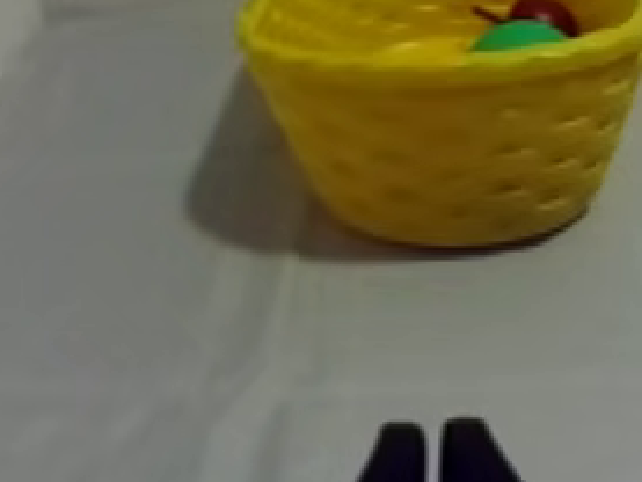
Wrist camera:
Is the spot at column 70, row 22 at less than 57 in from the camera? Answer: yes
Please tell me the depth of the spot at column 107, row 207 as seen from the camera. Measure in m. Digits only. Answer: 0.506
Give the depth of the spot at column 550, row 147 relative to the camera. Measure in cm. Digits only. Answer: 37.8
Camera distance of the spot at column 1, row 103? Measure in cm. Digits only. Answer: 63.7
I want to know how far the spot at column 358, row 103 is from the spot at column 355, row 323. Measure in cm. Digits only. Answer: 10.0
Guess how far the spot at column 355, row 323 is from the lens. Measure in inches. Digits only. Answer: 15.7
